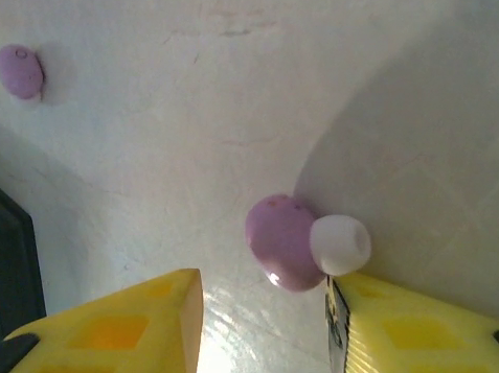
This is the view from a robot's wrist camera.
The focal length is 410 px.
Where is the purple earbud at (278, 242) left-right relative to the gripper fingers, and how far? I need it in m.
Right 0.003 meters
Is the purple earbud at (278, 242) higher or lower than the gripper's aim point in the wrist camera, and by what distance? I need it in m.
Up 0.014 meters
